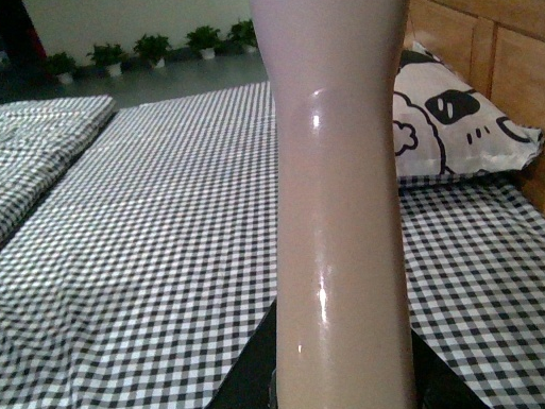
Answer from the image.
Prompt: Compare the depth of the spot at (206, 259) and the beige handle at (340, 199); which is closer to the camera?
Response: beige handle at (340, 199)

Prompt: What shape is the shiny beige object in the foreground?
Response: Long and rounded, like a handle

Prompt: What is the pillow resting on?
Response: The pillow is on the checkered bedding, by the wooden headboard.

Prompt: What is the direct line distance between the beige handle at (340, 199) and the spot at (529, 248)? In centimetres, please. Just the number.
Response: 69.5

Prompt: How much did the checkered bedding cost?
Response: Can't tell from the photo

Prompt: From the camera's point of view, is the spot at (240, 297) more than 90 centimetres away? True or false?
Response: false

